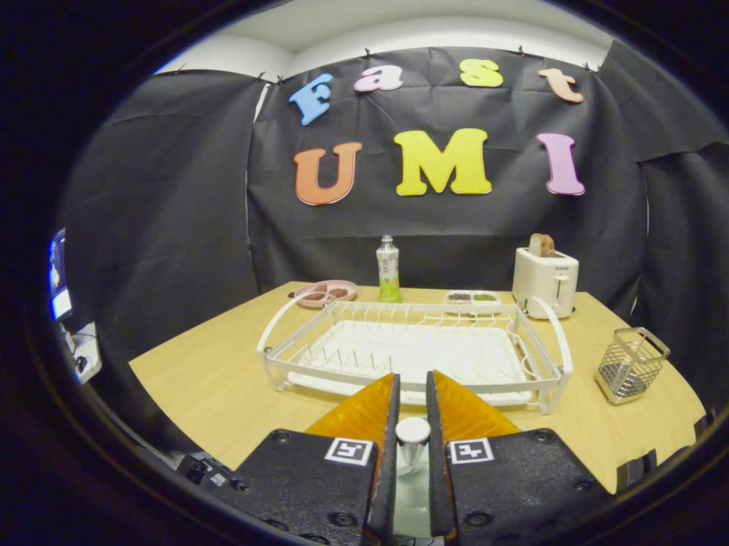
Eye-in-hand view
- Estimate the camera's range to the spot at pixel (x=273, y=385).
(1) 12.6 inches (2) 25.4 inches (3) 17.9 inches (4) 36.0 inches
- (1)
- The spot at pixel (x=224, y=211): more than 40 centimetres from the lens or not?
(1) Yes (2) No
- (1)
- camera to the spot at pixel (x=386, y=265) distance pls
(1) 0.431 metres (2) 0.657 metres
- (2)
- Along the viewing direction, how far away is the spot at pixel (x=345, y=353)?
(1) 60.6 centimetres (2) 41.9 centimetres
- (2)
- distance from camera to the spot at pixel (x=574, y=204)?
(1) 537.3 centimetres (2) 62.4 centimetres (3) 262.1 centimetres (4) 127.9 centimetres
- (2)
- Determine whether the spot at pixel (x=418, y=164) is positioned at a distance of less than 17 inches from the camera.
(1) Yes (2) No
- (2)
